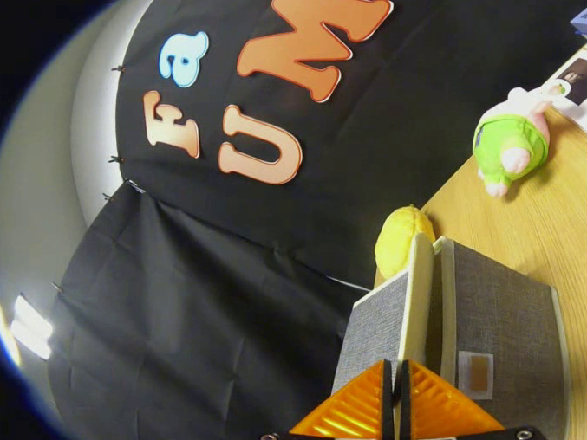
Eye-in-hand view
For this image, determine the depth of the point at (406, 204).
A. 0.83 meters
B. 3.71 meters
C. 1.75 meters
A. 0.83 meters
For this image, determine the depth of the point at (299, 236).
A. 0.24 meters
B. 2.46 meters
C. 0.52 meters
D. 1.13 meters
D. 1.13 meters
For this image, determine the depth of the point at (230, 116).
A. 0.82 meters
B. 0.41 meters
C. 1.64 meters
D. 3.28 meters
A. 0.82 meters
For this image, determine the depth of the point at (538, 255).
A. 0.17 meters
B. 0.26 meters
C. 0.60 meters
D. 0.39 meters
B. 0.26 meters
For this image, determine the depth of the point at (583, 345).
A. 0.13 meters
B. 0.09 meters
A. 0.13 meters
